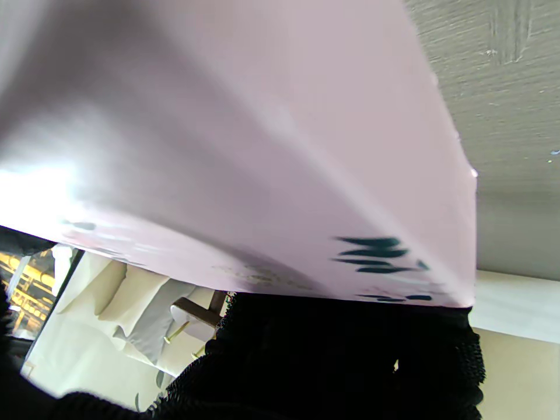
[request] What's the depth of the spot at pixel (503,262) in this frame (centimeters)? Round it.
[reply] 36 centimeters
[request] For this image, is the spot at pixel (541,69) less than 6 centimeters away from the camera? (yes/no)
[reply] No
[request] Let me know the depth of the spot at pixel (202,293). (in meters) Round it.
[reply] 0.62 meters
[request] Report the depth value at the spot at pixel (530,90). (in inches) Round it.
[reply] 6 inches
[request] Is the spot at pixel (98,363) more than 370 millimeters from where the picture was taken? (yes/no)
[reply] Yes
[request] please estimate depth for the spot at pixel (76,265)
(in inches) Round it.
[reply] 29 inches
